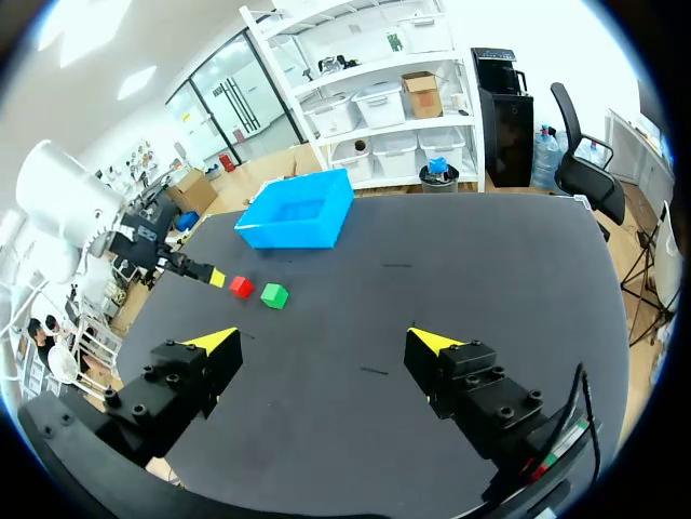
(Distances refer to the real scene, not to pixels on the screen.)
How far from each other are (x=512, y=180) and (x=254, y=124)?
3.86 metres

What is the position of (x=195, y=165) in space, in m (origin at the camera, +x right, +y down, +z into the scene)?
(-2.887, -1.826, 3.953)

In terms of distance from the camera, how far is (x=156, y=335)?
443mm

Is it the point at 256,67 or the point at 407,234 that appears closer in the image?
the point at 407,234

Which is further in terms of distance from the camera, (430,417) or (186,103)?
(186,103)

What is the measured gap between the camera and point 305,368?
27.9 centimetres

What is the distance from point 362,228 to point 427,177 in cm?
106.8

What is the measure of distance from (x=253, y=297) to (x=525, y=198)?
558mm

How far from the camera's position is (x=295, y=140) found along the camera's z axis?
3480mm

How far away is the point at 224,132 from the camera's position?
3.56 meters

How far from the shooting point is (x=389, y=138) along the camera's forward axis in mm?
1419

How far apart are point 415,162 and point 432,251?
126.1 centimetres

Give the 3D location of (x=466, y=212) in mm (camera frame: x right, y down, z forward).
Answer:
(237, -71, 351)

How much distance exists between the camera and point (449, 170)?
1214 mm

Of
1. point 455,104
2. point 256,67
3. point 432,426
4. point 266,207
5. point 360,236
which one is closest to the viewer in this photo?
point 432,426

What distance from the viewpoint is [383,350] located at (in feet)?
0.85

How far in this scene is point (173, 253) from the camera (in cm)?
26.5

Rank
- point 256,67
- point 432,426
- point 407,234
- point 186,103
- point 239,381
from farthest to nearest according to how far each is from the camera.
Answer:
point 186,103, point 256,67, point 407,234, point 239,381, point 432,426

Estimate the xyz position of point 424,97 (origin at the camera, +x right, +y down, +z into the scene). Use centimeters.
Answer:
(51.9, -87.1, 99.4)

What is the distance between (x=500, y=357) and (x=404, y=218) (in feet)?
0.93

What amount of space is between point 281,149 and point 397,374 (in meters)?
4.05

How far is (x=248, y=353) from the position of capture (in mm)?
326

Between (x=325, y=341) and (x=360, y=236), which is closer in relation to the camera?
(x=325, y=341)
